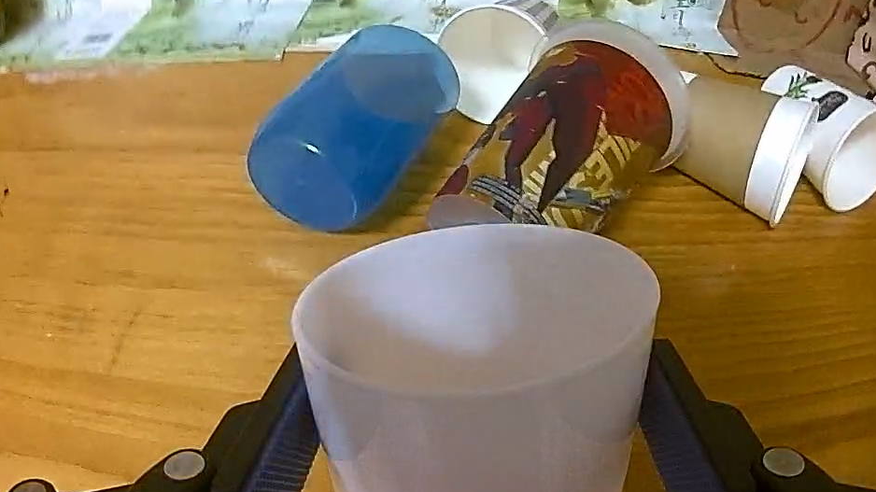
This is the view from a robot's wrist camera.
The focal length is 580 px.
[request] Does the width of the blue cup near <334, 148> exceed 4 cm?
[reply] Yes
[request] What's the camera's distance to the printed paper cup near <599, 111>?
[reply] The camera is 22.9 cm from the printed paper cup near <599, 111>.
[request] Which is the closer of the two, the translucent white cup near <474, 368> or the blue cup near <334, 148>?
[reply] Looks like the translucent white cup.
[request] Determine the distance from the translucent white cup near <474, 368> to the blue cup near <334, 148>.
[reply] roughly 14.0 cm
